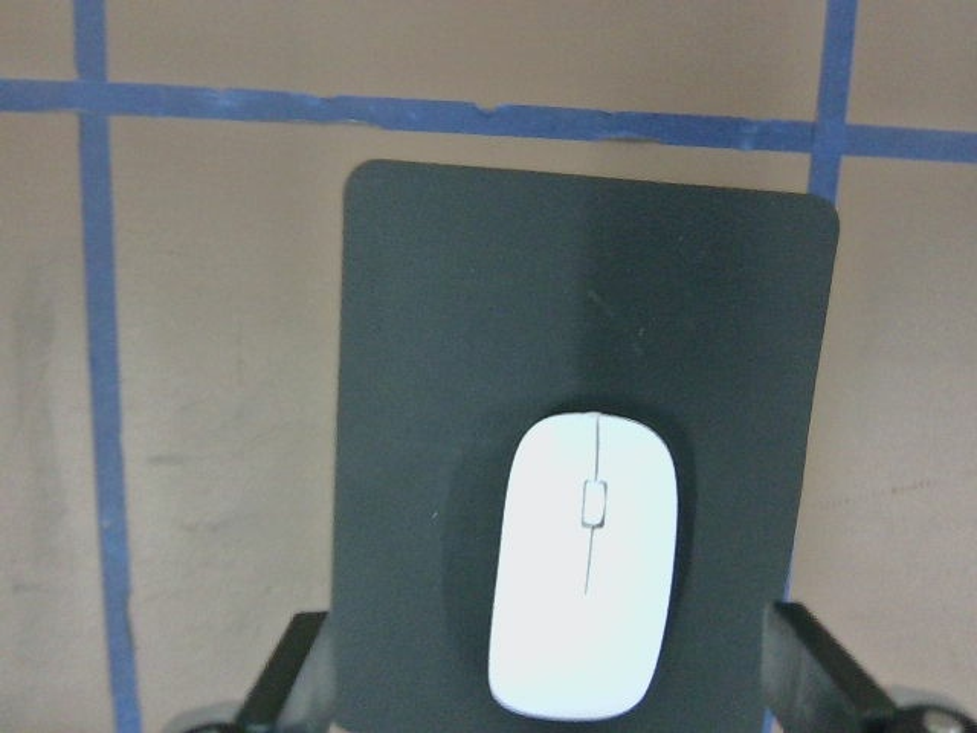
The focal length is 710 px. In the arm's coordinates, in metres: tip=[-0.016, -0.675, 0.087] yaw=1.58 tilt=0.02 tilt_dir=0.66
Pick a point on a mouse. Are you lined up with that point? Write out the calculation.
Mouse: pixel (582, 596)
Spot straight below the gripper: (528, 528)
Gap right in the picture ≈ 0.017 m
Gap up in the picture ≈ -0.023 m
Picture right, in the arm's axes = (cos(yaw), sin(yaw)) = (cos(1.58), sin(1.58)) = (-0.009, 1.000)
Picture up, in the arm's axes = (-sin(yaw), cos(yaw)) = (-1.000, -0.009)
Move = gap right × picture right + gap up × picture up = 0.017 × (-0.009, 1.000) + (-0.023) × (-1.000, -0.009) = (0.023, 0.017) m
Goal = tip + move = (-0.016, -0.675) + (0.023, 0.017) = (0.007, -0.658) m
Distance to move = √(0.023² + 0.017²) = 0.029 m
Lined up (within 0.02 m)? 0.029 ≥ 0.02, so no
